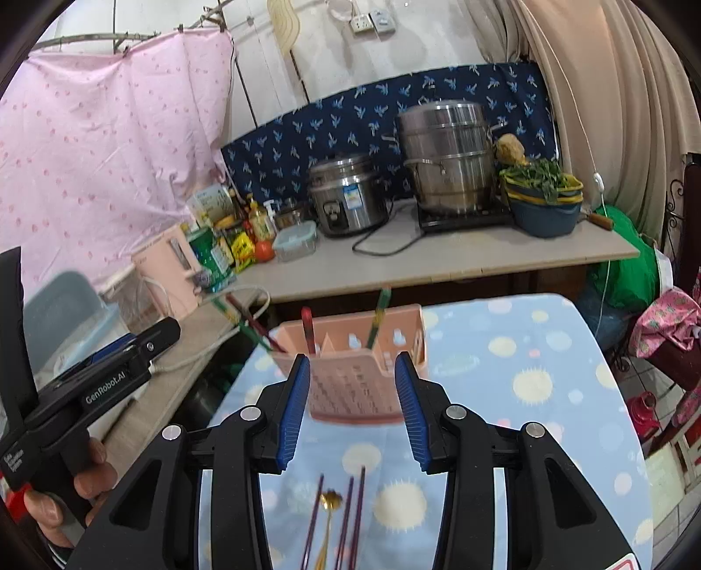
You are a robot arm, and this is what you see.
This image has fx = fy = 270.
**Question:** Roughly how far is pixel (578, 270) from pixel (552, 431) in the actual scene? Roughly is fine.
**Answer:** ~587 millimeters

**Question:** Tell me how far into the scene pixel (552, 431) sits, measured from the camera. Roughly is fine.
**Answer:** ~238 millimeters

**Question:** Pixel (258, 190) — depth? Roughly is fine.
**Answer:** ~1180 millimeters

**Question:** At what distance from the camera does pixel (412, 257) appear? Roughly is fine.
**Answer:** ~669 millimeters

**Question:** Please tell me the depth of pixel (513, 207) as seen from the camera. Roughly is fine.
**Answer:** ~622 millimeters

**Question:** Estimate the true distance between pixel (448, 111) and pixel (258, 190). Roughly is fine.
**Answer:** ~941 millimeters

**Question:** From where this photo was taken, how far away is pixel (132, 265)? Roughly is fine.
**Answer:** ~523 millimeters

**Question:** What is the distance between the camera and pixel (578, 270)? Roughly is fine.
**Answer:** ~586 millimeters

